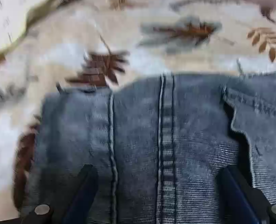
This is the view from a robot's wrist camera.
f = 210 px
Query: Give me the depth of the leaf-print blanket at (x=193, y=43).
A) 27.9 centimeters
B) 59.4 centimeters
Result: A
Query: Give me the depth of point (x=205, y=193).
A) 6.0 centimeters
B) 10.6 centimeters
Result: B
Query: Give me the depth of point (x=127, y=209).
A) 5.8 centimeters
B) 19.6 centimeters
C) 10.7 centimeters
D) 35.8 centimeters
Result: C
Query: Give me the depth of point (x=137, y=208).
A) 3.0 centimeters
B) 5.6 centimeters
C) 20.1 centimeters
D) 10.6 centimeters
Result: D
Query: Give me the depth of point (x=141, y=202).
A) 52.4 centimeters
B) 10.8 centimeters
C) 18.3 centimeters
D) 31.0 centimeters
Result: B
Query: Give me the depth of point (x=12, y=19).
A) 32.6 centimeters
B) 66.5 centimeters
Result: A
Query: the depth at point (x=108, y=164)?
A) 22.9 centimeters
B) 12.5 centimeters
C) 6.8 centimeters
D) 41.9 centimeters
Result: B
Query: What's the range from the camera to point (x=31, y=165)?
A) 91.4 centimeters
B) 14.1 centimeters
C) 49.0 centimeters
D) 26.3 centimeters
Result: B
